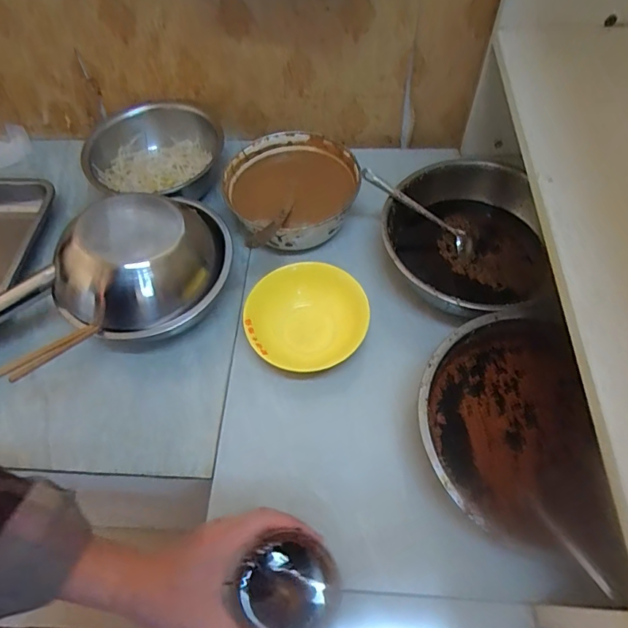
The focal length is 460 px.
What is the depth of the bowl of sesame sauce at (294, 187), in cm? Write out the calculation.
Opposite edges: (222, 189), (360, 189)
True size ≈ 21.4 cm
Size in the image = 360 - 222 = 138 px
Depth = focal length × true size / size in the image = 460 × 21.4 / 138 = 71.3 cm
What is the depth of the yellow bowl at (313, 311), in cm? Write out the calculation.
Opposite edges: (241, 317), (370, 317)
True size ≈ 17.4 cm
Size in the image = 370 - 241 = 129 px
Depth = focal length × true size / size in the image = 460 × 17.4 / 129 = 62.0 cm
